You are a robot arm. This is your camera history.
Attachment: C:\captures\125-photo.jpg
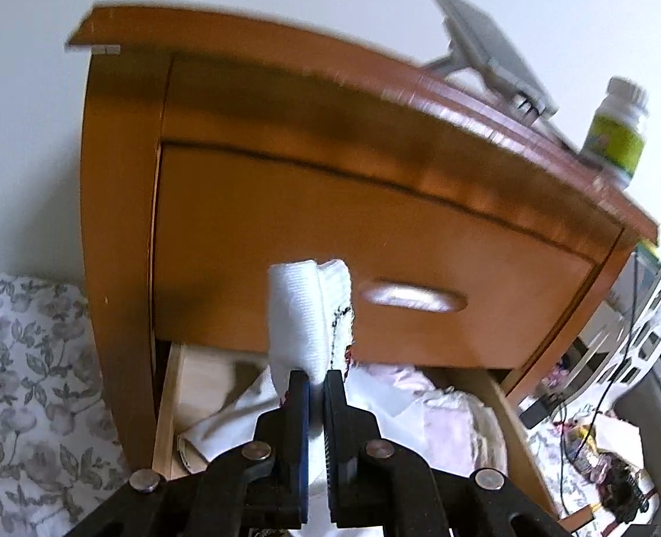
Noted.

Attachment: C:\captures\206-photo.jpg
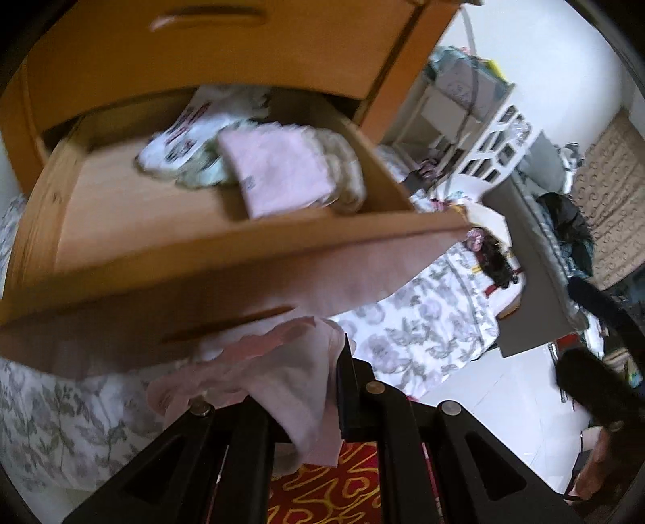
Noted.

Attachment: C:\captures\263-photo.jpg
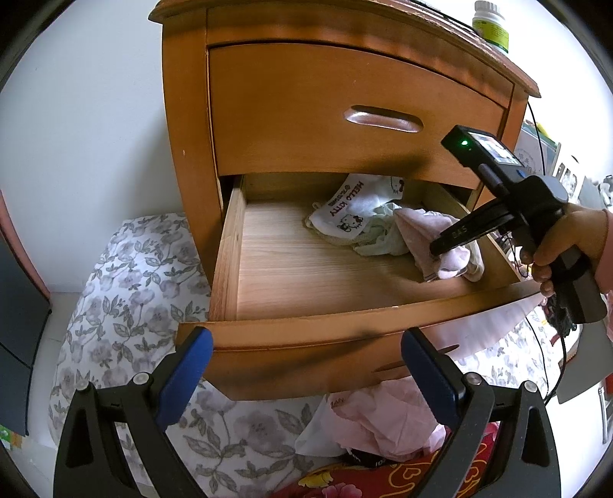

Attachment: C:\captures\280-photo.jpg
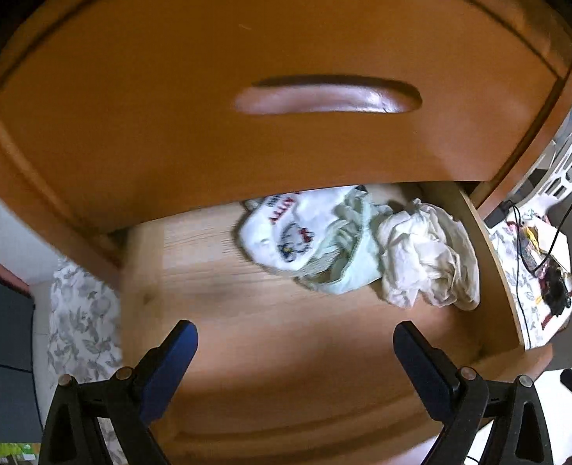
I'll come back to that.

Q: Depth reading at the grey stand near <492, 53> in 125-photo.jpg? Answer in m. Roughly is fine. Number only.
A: 0.20
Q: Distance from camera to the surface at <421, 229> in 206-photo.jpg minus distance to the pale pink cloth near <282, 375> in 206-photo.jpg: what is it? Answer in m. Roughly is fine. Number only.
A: 0.06
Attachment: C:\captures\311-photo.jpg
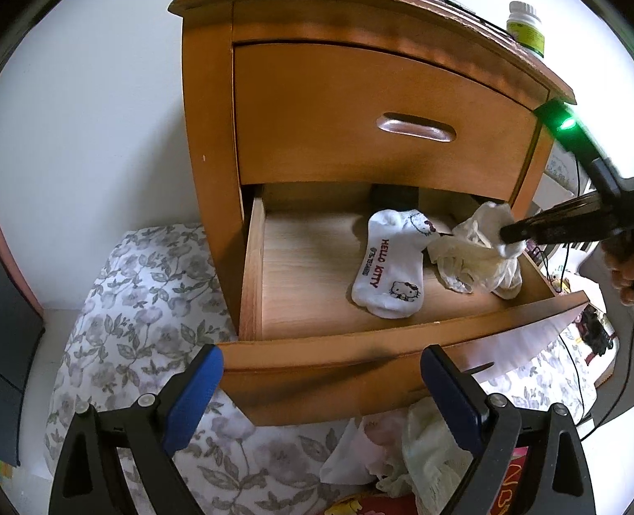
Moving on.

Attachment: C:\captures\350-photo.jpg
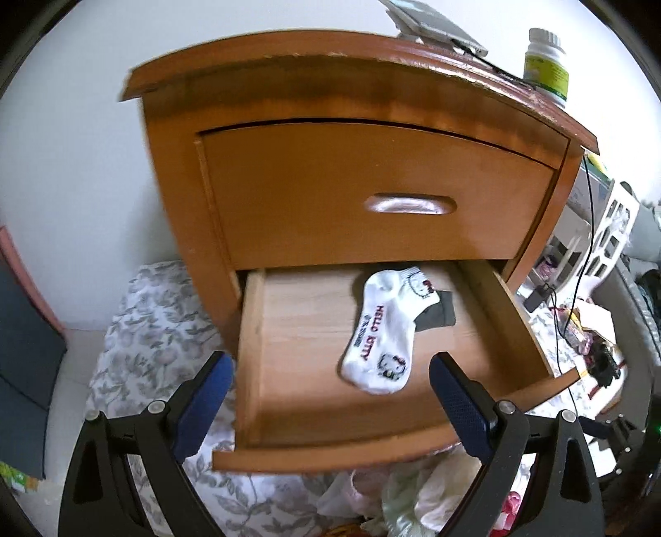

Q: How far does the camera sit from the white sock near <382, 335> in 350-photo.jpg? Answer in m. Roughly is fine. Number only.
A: 0.32
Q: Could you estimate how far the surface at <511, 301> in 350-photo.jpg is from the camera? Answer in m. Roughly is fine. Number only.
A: 0.29
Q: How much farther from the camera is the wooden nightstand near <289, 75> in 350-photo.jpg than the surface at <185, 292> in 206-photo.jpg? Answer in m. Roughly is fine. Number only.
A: 0.03
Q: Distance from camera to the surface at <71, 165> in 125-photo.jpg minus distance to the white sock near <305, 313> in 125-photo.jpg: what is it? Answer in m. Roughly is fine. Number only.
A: 0.37
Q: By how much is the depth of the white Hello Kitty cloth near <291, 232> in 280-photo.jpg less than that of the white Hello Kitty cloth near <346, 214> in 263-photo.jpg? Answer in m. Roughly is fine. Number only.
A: 0.10
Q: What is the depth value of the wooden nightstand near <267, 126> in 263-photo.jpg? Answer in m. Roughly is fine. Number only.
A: 0.21
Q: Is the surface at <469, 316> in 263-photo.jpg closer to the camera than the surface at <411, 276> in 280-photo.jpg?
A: Yep
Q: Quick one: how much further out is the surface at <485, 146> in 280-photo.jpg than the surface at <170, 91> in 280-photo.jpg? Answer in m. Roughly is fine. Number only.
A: 0.05
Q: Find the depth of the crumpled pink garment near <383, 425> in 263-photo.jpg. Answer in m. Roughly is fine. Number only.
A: 0.20
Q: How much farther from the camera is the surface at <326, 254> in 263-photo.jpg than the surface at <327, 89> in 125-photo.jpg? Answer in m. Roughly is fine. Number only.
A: 0.14
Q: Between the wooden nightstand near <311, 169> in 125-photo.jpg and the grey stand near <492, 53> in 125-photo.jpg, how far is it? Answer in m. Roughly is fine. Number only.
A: 0.16
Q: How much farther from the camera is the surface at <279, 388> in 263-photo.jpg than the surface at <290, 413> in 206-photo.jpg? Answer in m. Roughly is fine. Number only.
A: 0.11
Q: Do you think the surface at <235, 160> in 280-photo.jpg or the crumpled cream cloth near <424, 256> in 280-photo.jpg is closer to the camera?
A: surface at <235, 160> in 280-photo.jpg
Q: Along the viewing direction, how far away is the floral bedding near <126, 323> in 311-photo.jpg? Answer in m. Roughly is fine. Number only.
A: 0.40
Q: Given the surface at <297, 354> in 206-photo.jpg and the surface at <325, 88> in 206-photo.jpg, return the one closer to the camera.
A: surface at <297, 354> in 206-photo.jpg
